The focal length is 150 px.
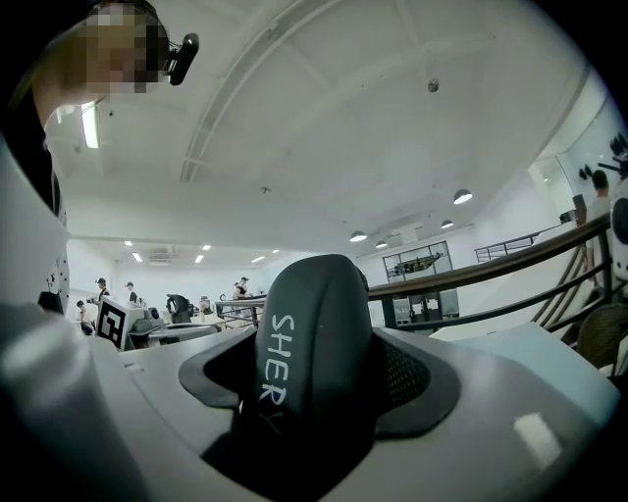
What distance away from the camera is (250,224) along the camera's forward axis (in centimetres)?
334.2

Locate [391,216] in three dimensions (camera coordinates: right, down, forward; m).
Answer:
(3.176, -1.550, 5.544)

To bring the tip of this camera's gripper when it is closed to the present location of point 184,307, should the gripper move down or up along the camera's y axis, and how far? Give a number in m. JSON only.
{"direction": "down", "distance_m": 0.396}

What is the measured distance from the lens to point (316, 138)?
2.36m

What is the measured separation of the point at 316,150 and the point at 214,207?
2.41 metres

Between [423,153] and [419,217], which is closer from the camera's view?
[423,153]

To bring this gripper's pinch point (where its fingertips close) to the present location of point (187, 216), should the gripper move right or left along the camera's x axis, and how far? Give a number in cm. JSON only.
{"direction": "left", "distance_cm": 237.0}

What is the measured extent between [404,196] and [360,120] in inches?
128.15

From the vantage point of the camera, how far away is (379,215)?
18.086 feet

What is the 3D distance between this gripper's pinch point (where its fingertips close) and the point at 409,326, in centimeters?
79.1

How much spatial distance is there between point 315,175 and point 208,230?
8.870 ft

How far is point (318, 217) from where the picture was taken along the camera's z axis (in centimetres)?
524.1

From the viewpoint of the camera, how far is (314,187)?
3806mm

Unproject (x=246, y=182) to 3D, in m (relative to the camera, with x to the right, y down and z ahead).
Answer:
(-1.558, -1.677, 3.117)

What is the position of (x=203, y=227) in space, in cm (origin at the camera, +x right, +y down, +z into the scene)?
(-216.3, -51.8, 251.9)

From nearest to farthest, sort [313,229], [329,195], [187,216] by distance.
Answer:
[187,216] < [329,195] < [313,229]

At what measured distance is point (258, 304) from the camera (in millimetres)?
1446

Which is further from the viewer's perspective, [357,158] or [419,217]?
[419,217]

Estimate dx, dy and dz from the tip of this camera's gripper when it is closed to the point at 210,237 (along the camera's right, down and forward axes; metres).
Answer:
(-2.051, -0.382, 2.514)

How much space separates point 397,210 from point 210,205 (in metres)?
5.99

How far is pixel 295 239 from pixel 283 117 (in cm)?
315.0

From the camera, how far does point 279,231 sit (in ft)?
13.04

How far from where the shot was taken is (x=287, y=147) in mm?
2451

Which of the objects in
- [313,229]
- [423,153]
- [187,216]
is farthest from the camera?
[313,229]

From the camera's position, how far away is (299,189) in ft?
12.46

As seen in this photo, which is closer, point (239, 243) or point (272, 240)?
point (239, 243)

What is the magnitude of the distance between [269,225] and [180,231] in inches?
81.77
